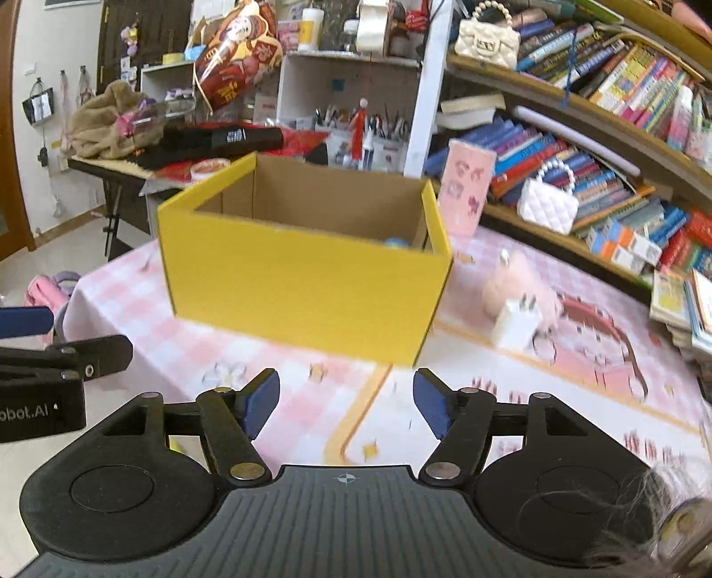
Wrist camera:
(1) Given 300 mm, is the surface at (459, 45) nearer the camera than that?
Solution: No
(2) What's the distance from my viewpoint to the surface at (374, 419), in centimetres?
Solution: About 25 cm
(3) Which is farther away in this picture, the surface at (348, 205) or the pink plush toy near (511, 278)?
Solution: The surface at (348, 205)
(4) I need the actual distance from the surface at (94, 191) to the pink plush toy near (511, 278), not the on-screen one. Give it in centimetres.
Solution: About 273 cm
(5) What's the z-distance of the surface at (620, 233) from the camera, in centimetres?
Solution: About 50 cm
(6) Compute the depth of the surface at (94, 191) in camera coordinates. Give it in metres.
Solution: About 1.90 m
